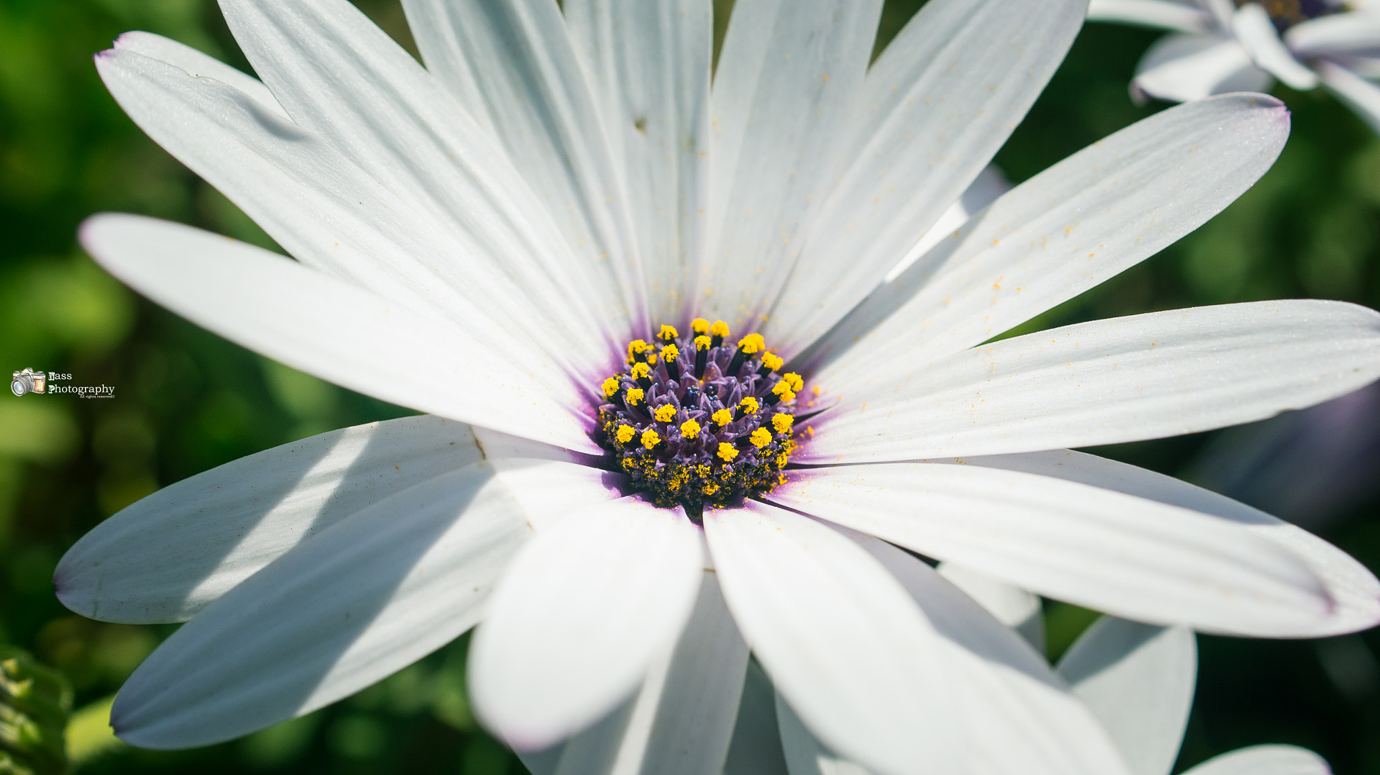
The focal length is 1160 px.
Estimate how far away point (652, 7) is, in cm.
6.9
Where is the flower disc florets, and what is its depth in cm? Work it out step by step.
Location: (700, 417)
Edges: (599, 427), (795, 407)
Span in pixels = √((795 - 599)² + (427 - 407)²) = 197 px
Physical span ≈ 1.3 cm
Depth = focal length · physical span / span in pixels = 1160 · 1.3 / 197 = 7.7 cm
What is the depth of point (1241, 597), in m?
0.054
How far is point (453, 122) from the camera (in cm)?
6.5
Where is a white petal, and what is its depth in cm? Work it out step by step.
Location: (1073, 545)
Edges: (791, 479), (1329, 603)
Span in pixels = √((1329 - 791)² + (603 - 479)²) = 552 px
Physical span ≈ 2.7 cm
Depth = focal length · physical span / span in pixels = 1160 · 2.7 / 552 = 5.7 cm
